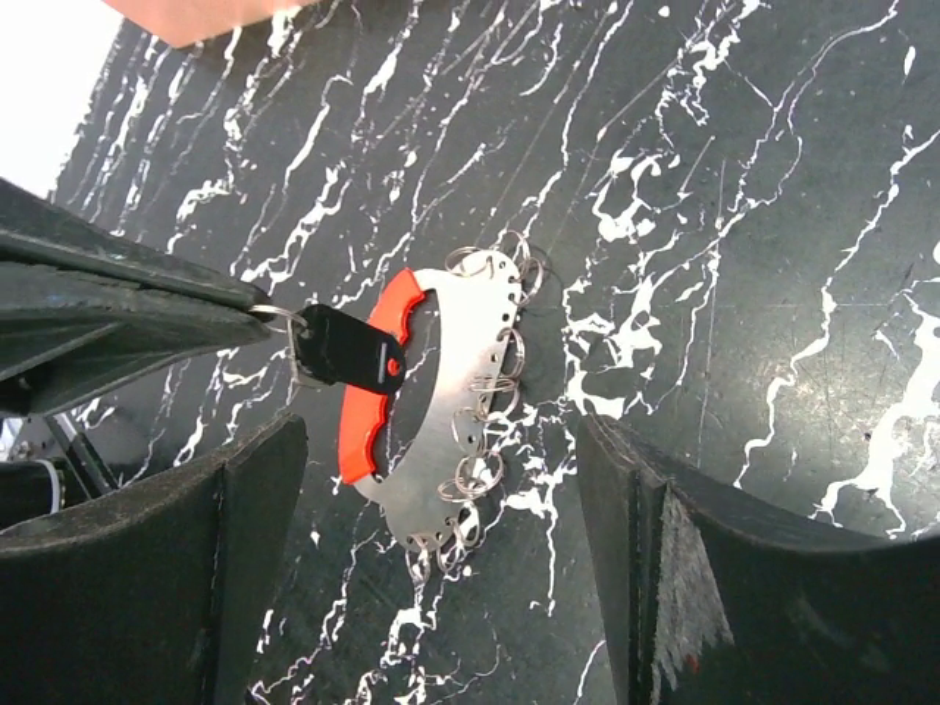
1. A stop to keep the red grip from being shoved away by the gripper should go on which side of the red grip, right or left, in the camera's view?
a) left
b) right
a)
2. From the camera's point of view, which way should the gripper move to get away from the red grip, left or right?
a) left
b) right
b)
